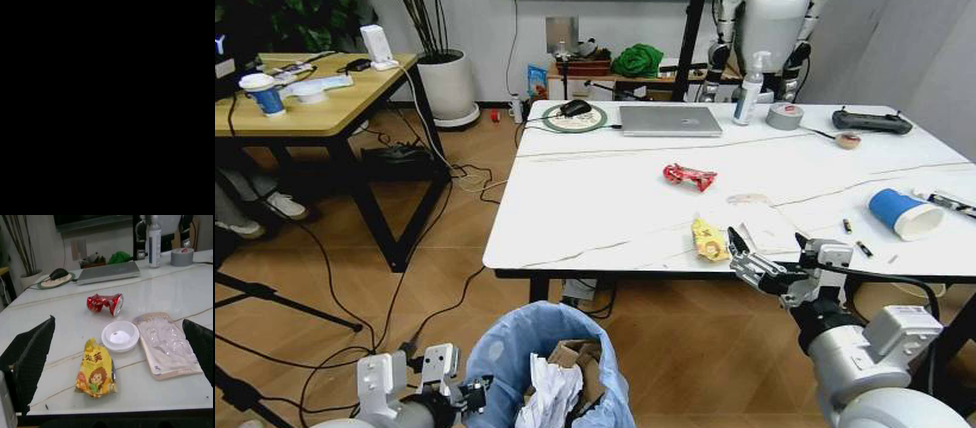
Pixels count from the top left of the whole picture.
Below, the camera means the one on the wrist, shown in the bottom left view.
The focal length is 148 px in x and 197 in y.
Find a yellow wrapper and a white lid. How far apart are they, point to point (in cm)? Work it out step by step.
Yellow wrapper: at (95, 373), depth ≈ 28.5 cm
White lid: at (119, 335), depth ≈ 39.0 cm
Difference in the image plane ≈ 7.4 cm
Depth difference = 39.0 − 28.5 = 10.5 cm
Straight-line distance = √(difference in the image plane² + depth difference²) = √(7.4² + 10.5²) = 12.8 cm
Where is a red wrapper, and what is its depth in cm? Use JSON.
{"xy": [106, 303], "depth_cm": 46.1}
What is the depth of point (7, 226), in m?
2.069
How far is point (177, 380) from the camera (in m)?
0.271
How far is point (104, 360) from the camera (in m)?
0.296
